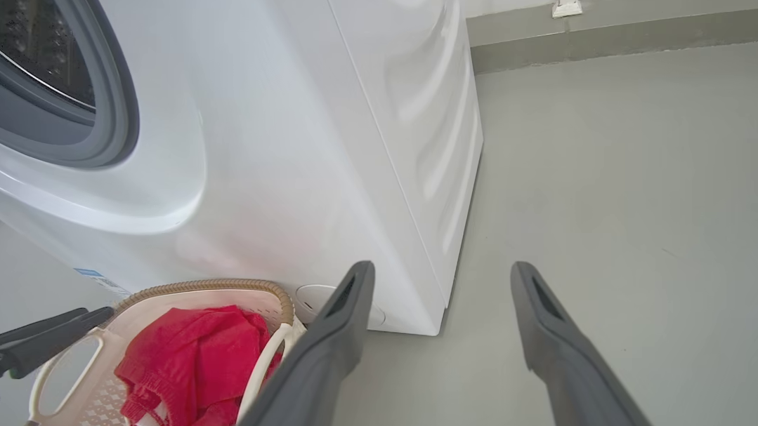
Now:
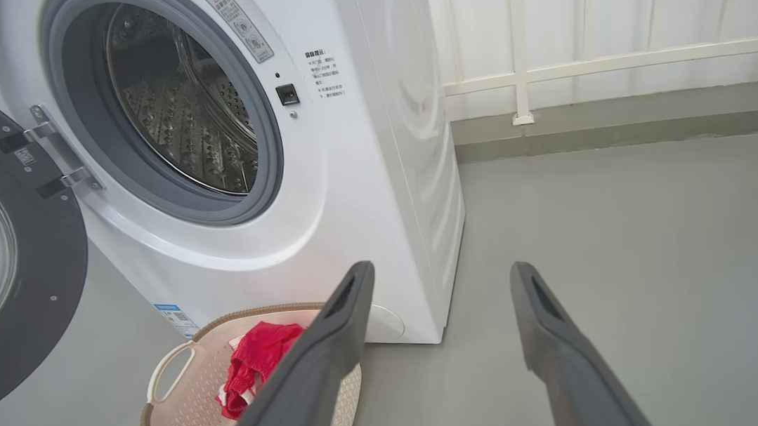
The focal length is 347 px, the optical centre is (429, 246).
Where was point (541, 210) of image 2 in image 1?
[587, 137]
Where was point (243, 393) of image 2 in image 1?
[141, 418]
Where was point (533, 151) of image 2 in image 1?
[577, 54]
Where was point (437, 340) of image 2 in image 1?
[432, 329]
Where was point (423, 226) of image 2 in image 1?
[405, 165]
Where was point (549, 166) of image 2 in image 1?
[598, 75]
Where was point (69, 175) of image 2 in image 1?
out of view
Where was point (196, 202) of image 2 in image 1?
[57, 130]
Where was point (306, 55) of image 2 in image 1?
out of view
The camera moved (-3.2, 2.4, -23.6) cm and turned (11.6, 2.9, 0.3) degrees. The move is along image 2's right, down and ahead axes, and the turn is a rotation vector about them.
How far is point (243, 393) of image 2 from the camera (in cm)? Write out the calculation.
Match in image 1: (141, 418)
Lens distortion: too large to triangulate
Depth ≈ 53.0 cm
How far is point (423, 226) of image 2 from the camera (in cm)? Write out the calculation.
Match in image 1: (405, 165)
Lens distortion: small
Corrected for the turn = (405, 165) rotated by (-11.6, -2.9, -0.3) degrees = (388, 237)
Parallax in x = 388 - 423 = -35 px
Pixels from centre = 388 - 429 = -41 px
Depth = (focal length * move right - pixels from centre * move ahead) / parallax = (347 * (-3.2) - (-41) * (-23.6)) / (-35) = (-1110.4 - 967.6) / (-35) = -2078 / (-35) = 59.4 cm
